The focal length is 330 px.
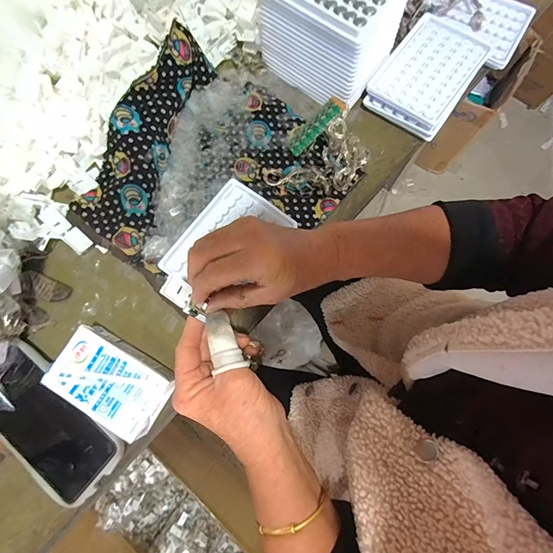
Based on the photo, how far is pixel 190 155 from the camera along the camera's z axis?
1.309 ft

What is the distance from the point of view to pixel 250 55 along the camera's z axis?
1.418ft

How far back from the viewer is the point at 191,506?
0.786 metres

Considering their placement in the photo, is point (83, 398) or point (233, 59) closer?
point (83, 398)

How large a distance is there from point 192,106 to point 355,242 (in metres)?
0.272

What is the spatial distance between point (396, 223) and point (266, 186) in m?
0.159

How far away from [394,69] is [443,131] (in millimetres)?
672

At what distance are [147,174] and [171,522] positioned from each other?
804 millimetres

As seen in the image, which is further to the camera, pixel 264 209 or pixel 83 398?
pixel 264 209

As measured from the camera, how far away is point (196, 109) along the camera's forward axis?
1.337 feet

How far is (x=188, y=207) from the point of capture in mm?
387

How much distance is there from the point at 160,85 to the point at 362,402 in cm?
38.9

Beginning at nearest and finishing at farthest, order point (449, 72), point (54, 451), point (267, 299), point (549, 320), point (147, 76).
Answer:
point (549, 320), point (267, 299), point (147, 76), point (449, 72), point (54, 451)

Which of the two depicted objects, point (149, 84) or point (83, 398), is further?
point (149, 84)

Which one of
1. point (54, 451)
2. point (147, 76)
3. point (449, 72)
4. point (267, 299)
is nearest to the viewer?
point (267, 299)

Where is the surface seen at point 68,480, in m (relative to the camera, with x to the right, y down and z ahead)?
(-0.290, 0.285, 0.463)

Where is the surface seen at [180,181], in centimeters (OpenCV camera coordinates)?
(-11.2, -11.1, 39.0)

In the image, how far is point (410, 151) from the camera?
0.406 metres

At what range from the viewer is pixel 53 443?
465 mm

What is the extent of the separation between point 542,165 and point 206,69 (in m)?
1.237

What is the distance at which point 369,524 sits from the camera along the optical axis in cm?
22.8

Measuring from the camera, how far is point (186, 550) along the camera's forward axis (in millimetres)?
746

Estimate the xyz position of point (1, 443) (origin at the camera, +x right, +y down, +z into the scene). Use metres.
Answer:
(-0.280, 0.171, 0.340)
